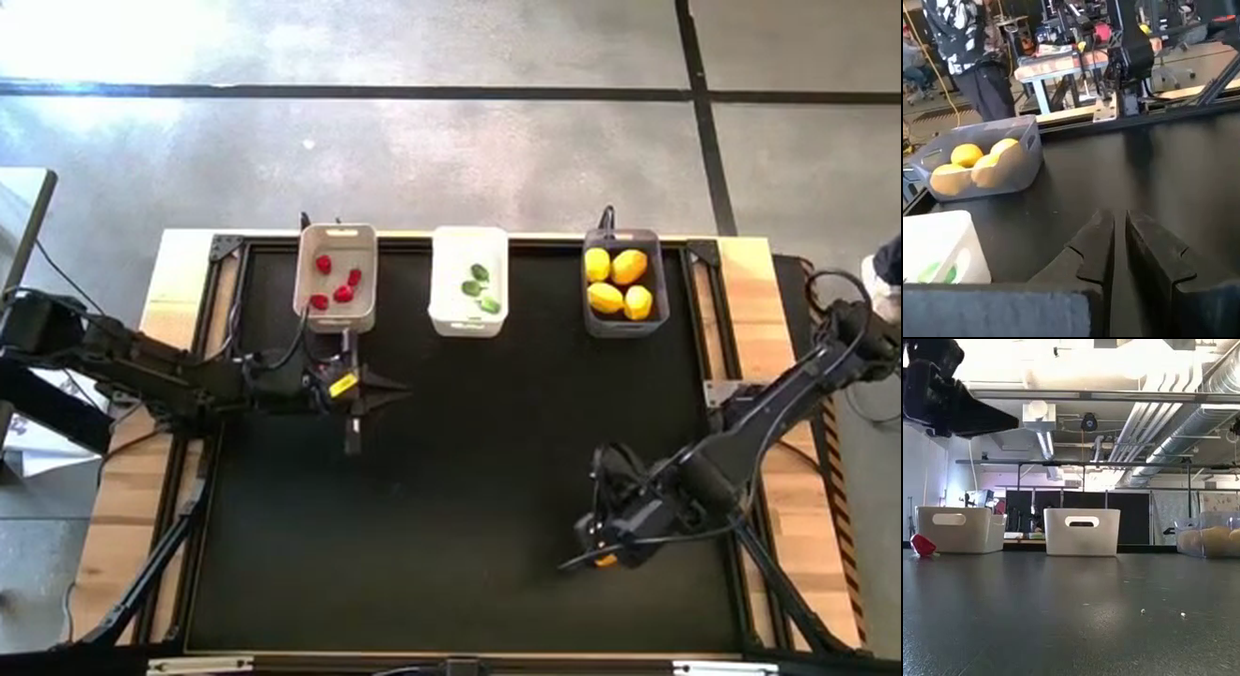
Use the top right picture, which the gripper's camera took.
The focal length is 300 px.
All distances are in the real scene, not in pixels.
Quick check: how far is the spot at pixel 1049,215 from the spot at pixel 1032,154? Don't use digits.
one hundred twenty-six millimetres

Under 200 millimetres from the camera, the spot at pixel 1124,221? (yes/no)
yes

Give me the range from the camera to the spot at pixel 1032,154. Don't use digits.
five hundred five millimetres

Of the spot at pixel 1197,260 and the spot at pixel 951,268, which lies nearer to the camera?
the spot at pixel 1197,260

